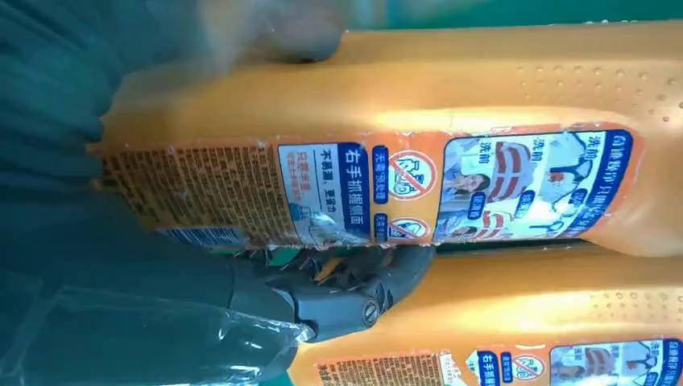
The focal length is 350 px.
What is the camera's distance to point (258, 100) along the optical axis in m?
0.09

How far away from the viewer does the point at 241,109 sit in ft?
0.28

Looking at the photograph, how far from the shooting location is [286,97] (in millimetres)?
85

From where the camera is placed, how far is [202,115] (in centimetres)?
8.5

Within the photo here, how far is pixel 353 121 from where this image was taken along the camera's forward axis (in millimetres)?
83

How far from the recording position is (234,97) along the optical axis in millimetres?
85

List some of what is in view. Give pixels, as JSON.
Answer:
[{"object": "label", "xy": [451, 189]}]

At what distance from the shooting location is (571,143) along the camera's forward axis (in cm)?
8.1

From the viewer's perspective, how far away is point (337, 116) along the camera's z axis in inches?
3.29
